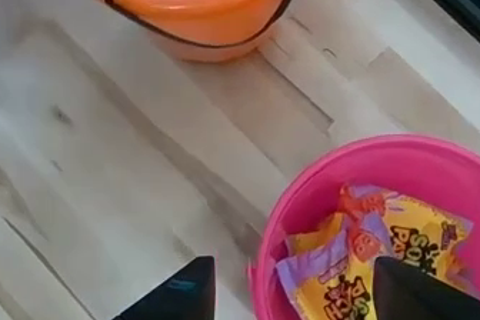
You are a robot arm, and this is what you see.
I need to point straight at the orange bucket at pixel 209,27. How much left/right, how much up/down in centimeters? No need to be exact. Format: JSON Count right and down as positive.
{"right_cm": -4, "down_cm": -6}

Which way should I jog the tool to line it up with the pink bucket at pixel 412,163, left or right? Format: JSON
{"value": "right"}

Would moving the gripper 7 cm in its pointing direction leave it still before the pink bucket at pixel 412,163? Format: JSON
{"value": true}

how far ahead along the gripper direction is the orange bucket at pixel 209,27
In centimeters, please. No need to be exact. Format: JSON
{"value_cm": 16}

